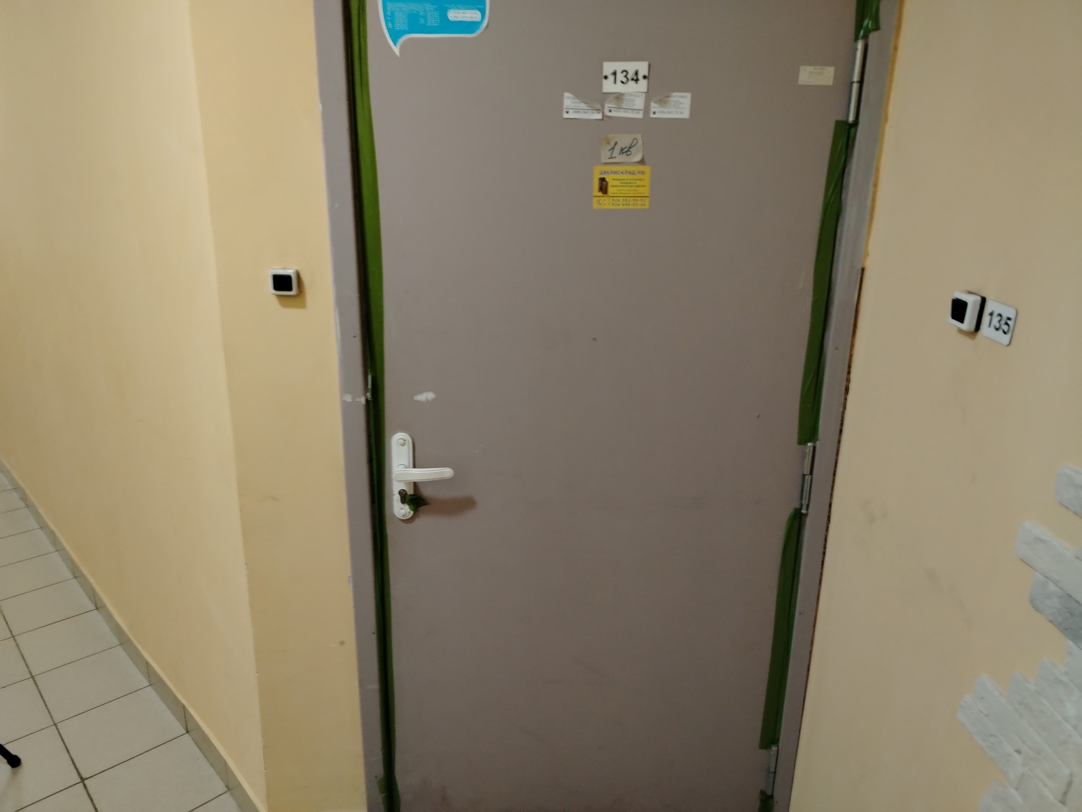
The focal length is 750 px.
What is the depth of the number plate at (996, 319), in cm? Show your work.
Edge pixels: (1003, 303), (994, 340)
True size ≈ 5.3 cm
Size in pixels = √((1003 - 994)² + (340 - 303)²) = 38 px
Distance = focal length × true size / size in pixels = 750 × 5.3 / 38 = 104.6 cm
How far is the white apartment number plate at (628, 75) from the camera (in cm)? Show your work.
Edge pixels: (602, 74), (648, 74)
True size ≈ 8.3 cm
Size in pixels = 648 - 602 = 46 px
Distance = focal length × true size / size in pixels = 750 × 8.3 / 46 = 135.3 cm
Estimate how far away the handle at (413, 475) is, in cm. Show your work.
Edge pixels: (403, 432), (403, 520)
True size ≈ 17.4 cm
Size in pixels = 520 - 432 = 88 px
Distance = focal length × true size / size in pixels = 750 × 17.4 / 88 = 148.3 cm
